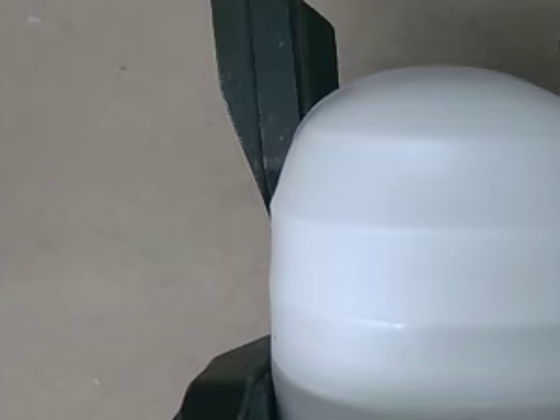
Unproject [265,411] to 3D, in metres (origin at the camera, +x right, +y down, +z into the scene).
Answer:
(-0.002, 0.022, 0.078)

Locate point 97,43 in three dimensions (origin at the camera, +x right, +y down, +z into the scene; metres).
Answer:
(-0.043, -0.040, 0.189)

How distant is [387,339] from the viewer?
70mm

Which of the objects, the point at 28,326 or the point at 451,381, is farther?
the point at 28,326

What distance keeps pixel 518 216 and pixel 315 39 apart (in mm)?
52

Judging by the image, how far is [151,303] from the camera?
0.618 feet

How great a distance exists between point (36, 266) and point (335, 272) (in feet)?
0.455

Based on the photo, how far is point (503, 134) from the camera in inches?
2.91

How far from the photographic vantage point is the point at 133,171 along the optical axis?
0.188m

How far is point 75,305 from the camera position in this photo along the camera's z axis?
0.634 ft

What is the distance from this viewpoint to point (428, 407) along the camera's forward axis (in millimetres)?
69

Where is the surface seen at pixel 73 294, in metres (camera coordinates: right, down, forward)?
(-0.052, 0.022, 0.193)

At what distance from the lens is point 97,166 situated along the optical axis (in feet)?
0.624

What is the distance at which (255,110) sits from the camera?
0.347 feet

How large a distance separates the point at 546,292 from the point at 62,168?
148 mm

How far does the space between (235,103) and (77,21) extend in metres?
0.098

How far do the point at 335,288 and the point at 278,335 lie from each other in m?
0.011

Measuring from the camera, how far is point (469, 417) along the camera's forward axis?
68mm
